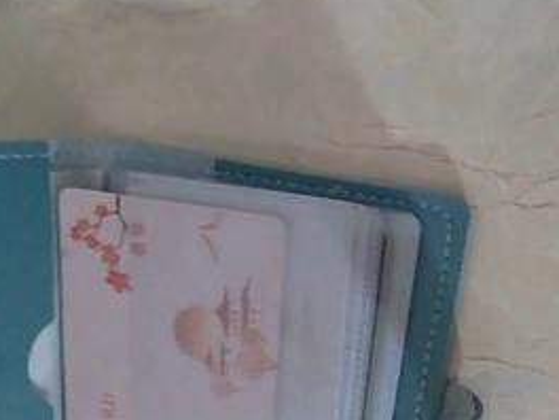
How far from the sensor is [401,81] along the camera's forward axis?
17.5 centimetres

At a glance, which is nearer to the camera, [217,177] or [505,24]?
[505,24]

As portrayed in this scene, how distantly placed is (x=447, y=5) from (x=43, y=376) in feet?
0.407

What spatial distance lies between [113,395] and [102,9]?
0.294ft

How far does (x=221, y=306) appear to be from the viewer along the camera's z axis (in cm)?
18.4

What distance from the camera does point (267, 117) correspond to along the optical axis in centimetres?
18.7

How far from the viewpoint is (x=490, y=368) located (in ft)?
0.587

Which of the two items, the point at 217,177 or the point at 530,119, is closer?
the point at 530,119

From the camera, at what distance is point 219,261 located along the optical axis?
7.15 inches

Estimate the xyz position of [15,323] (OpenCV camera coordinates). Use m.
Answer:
(-0.060, 0.026, 0.188)

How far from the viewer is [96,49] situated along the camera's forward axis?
198mm

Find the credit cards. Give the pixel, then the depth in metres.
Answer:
(178,378), 0.191 metres

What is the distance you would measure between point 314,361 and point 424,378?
0.080 ft

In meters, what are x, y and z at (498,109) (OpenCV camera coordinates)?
(0.044, -0.020, 0.169)

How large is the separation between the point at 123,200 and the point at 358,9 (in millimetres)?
65

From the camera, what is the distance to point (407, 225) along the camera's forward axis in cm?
17.2

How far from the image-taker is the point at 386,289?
0.175 metres
